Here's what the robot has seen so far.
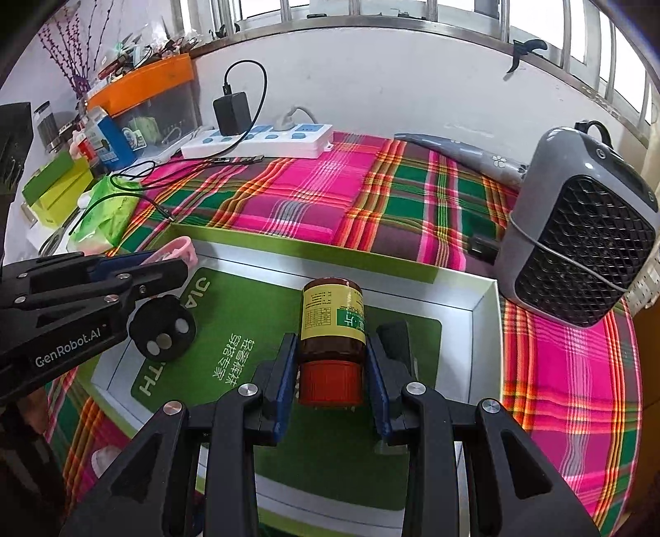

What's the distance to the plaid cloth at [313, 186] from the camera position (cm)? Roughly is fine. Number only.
26
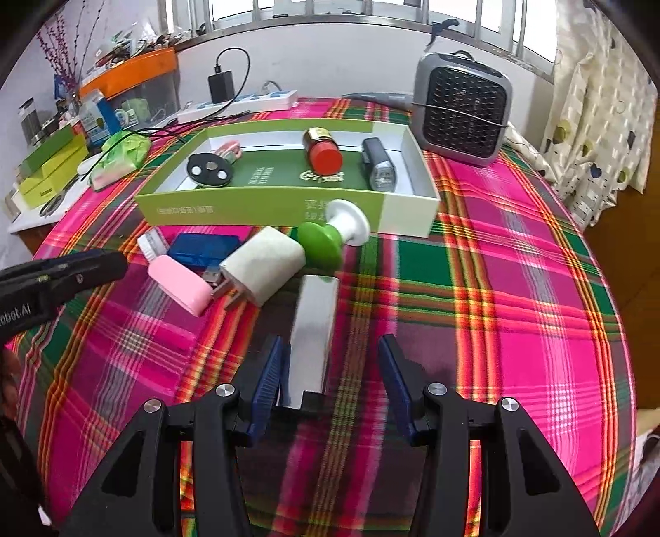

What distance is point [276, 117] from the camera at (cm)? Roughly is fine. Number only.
35
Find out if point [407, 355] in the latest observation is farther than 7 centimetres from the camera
yes
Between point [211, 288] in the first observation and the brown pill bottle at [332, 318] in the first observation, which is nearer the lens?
brown pill bottle at [332, 318] in the first observation
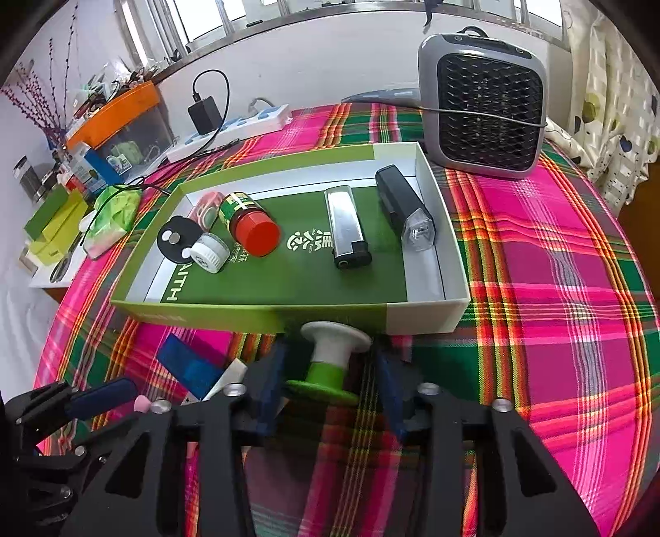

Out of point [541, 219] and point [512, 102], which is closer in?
point [512, 102]
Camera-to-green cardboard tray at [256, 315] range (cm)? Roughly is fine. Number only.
12
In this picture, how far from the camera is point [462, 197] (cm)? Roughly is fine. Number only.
18
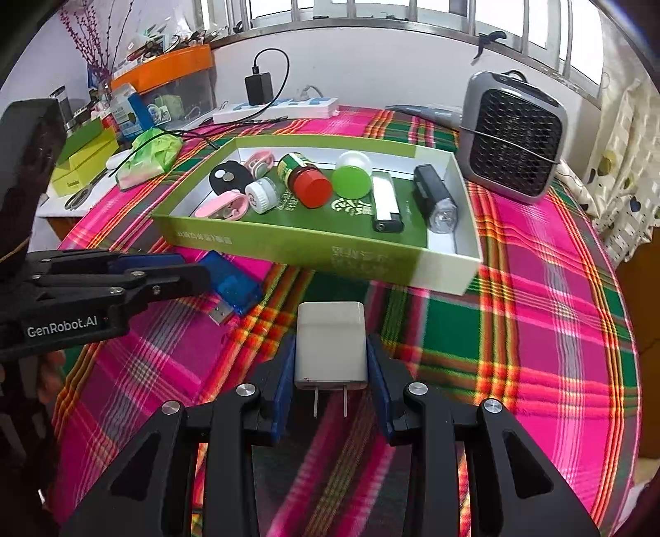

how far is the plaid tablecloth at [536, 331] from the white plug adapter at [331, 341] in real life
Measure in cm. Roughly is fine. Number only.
14
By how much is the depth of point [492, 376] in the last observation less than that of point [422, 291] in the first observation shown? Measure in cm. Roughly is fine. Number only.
4
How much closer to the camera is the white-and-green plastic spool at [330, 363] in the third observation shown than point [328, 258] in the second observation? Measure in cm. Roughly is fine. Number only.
4
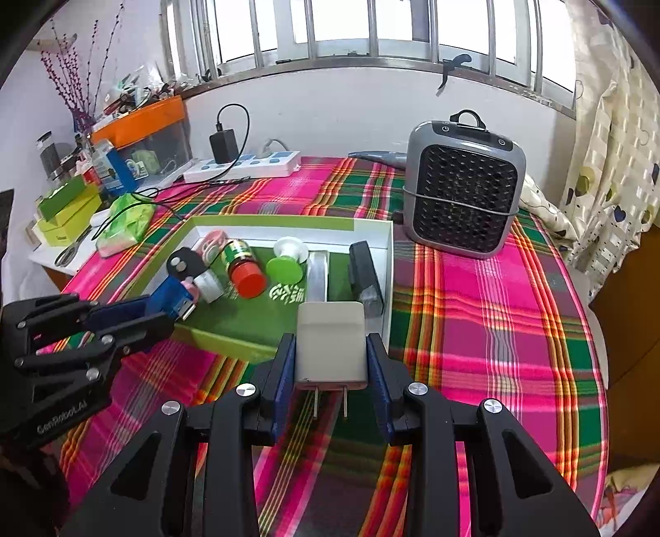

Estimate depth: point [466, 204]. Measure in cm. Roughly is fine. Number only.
20
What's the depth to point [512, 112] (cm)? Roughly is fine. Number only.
38
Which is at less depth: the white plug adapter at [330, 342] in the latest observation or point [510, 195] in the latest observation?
white plug adapter at [330, 342] in the latest observation
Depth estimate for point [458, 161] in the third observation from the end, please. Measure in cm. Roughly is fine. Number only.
19
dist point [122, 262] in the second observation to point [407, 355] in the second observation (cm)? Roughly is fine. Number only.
18
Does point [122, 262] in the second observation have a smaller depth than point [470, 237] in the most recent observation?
yes
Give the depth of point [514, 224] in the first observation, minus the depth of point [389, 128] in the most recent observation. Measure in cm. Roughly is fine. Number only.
-39
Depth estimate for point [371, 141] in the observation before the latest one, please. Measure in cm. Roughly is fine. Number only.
22
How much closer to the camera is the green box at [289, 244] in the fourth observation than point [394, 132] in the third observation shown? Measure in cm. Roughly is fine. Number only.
12
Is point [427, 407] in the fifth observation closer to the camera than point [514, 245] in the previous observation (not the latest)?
yes
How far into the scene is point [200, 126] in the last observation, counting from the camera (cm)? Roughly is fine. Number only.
57
